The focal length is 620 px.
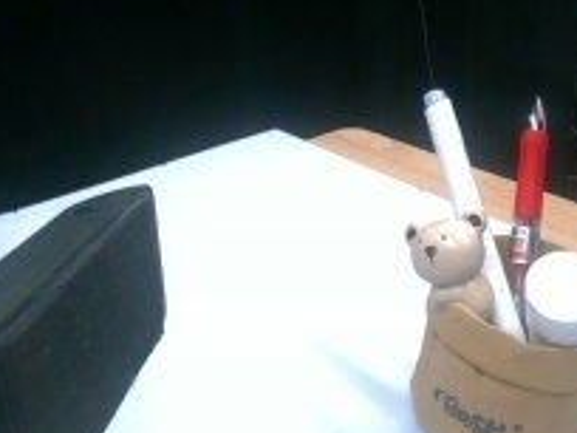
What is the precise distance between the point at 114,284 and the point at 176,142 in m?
1.273

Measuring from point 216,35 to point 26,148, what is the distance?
0.429 metres

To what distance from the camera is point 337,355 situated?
32.1cm

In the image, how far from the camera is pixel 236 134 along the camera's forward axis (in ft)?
4.591

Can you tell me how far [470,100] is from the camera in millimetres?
1415

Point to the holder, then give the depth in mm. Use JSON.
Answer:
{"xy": [524, 394], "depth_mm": 210}

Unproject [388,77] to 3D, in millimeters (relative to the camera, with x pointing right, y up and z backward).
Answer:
(246, 338, -1464)

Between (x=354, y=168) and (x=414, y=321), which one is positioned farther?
(x=354, y=168)

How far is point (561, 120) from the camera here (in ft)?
4.873

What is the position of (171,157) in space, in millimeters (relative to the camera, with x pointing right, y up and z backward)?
(-243, 128, -1330)

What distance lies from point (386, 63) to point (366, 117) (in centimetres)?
15.5

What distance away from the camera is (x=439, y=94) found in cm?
27.1

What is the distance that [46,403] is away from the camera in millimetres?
68

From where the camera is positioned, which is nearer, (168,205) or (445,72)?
(168,205)

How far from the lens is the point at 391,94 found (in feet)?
4.870

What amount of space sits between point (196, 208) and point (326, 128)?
3.561ft

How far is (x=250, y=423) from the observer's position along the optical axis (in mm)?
286

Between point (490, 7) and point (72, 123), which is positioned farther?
point (490, 7)
